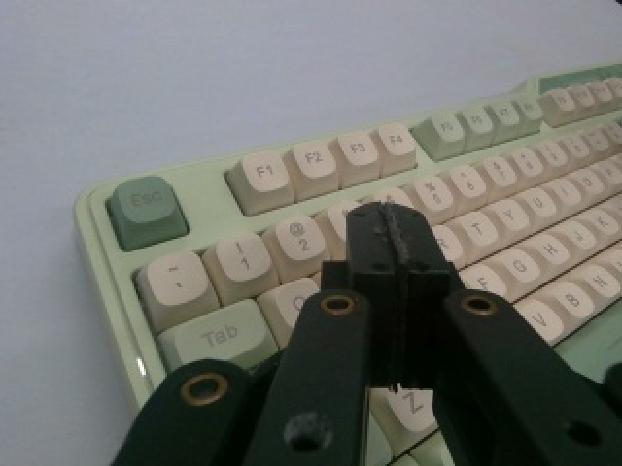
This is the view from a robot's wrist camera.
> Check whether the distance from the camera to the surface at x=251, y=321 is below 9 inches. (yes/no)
yes
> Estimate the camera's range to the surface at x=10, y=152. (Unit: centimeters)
~17.5 centimeters
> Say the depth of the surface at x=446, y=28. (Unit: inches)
~12.8 inches
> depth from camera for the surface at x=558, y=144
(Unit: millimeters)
~193 millimeters
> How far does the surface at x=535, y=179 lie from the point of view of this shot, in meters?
~0.176 meters
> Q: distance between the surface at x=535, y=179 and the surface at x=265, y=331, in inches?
~5.3 inches
